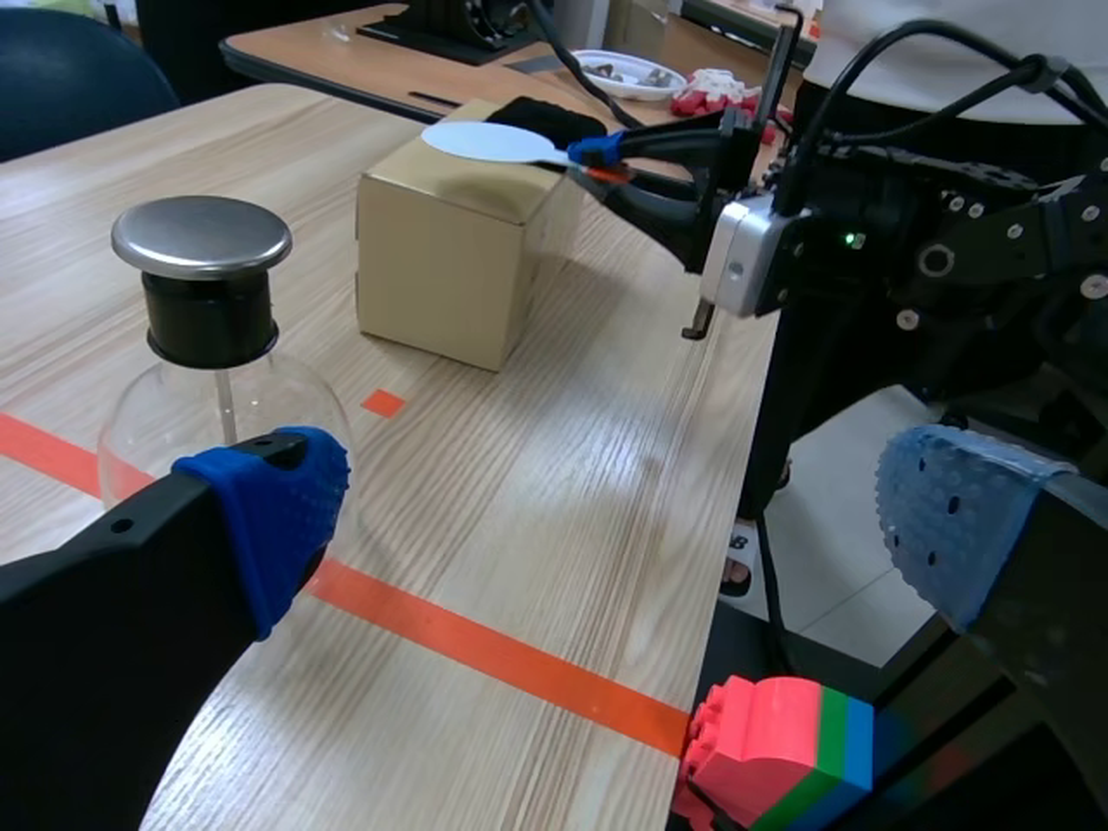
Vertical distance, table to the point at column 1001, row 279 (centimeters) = 14
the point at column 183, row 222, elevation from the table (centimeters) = 15
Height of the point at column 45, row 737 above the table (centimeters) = 19
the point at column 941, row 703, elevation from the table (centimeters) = 9
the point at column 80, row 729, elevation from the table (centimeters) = 19
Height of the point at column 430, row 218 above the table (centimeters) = 9
